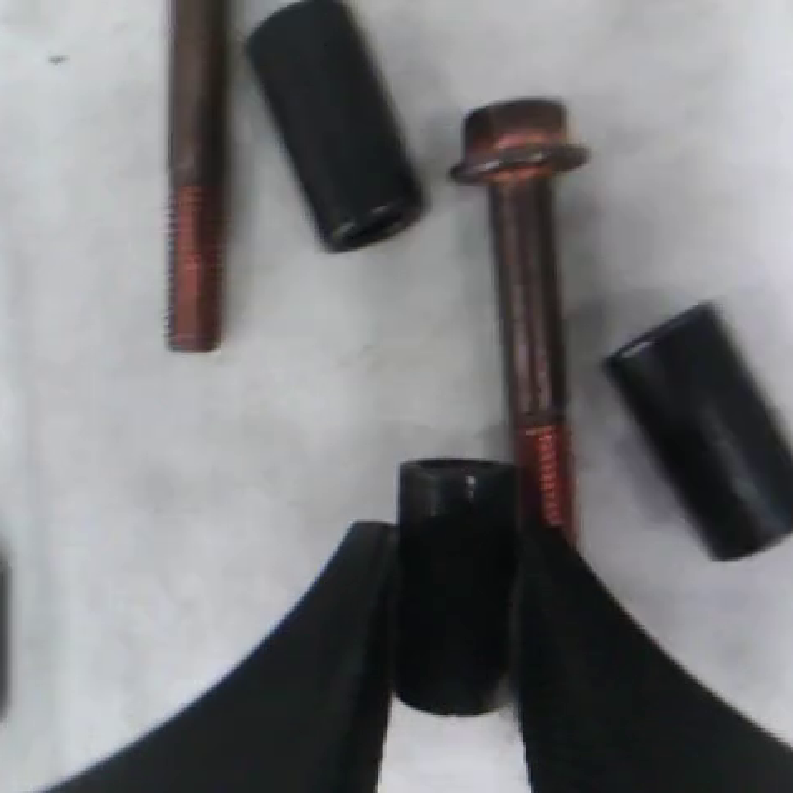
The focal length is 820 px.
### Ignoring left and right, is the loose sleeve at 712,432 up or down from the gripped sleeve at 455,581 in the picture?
up

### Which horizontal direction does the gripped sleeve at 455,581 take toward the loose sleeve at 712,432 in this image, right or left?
right

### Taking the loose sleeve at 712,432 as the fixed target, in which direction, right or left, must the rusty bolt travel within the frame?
right

